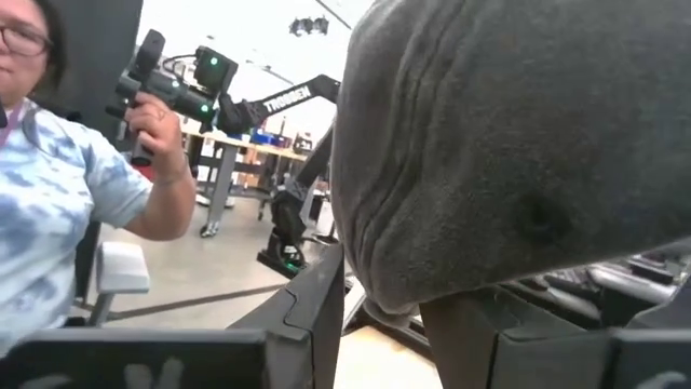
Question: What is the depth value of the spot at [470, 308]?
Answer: about 6.8 centimetres

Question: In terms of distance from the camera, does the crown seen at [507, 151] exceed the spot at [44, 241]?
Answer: no

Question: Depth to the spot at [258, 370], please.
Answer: about 3.6 centimetres

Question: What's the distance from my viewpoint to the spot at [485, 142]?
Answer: about 7.4 centimetres

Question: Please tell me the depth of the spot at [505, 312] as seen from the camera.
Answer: about 6.3 centimetres

